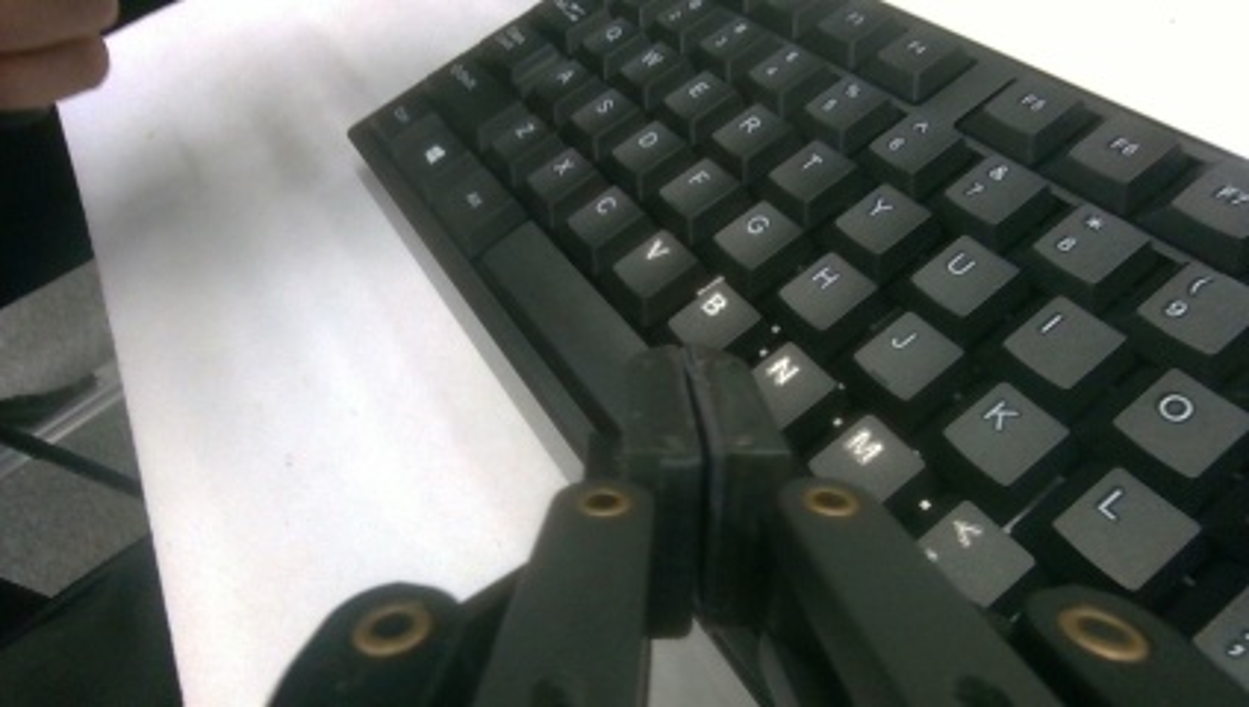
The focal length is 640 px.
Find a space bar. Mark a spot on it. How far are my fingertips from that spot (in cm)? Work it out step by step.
Where the fingertips would meet: pixel (674, 390), depth ≈ 11.2 cm
Space bar: pixel (578, 331), depth ≈ 12.9 cm
Ahead = object depth - fingertip depth = 12.9 - 11.2 = 1.7 cm
Right of the fingertips ≈ -1.8 cm
Down from the fingertips ≈ -1.1 cm
Distance = √(ahead² + right² + down²) = √(1.7² + (-1.8)² + (-1.1)²) = 2.7 cm
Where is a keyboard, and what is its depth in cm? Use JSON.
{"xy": [782, 184], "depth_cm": 13.3}
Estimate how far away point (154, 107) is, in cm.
24.8
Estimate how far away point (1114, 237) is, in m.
0.110
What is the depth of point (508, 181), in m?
0.161
